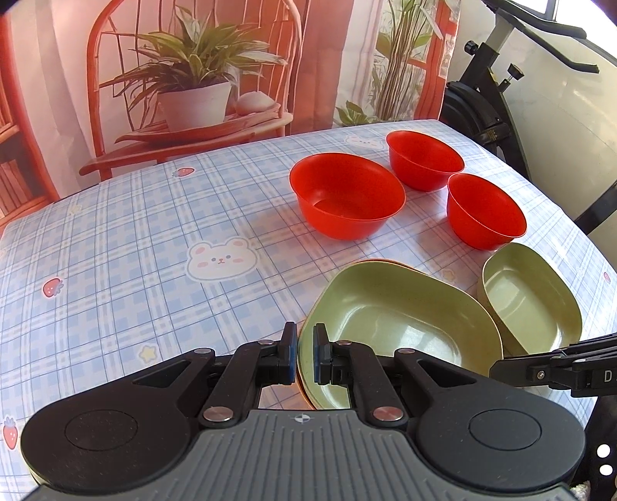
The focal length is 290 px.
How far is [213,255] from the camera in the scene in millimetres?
258

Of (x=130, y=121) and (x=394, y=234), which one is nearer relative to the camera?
(x=394, y=234)

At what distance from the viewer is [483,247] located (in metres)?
0.279

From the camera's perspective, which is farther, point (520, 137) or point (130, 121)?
point (520, 137)

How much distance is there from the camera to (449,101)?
2.539 ft

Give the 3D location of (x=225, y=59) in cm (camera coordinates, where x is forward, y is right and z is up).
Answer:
(41.1, -13.8, 35.5)

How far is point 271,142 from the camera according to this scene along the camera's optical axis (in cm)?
42.2

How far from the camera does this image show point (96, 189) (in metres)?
0.321

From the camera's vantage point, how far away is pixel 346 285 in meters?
0.211

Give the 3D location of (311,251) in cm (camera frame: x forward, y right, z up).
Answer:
(27.2, 0.8, 0.8)

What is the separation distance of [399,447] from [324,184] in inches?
11.29

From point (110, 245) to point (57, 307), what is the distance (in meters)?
0.089

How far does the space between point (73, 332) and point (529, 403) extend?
0.292 metres

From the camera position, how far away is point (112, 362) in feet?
0.581

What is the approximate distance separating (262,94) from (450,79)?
0.742 metres

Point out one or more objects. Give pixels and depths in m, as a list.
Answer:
- table (154, 250): 0.255 m
- exercise bike (493, 97): 0.644 m
- printed backdrop (192, 77): 0.404 m
- green plate (404, 319): 0.212 m

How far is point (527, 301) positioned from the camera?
0.257 meters

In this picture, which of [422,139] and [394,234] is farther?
[422,139]
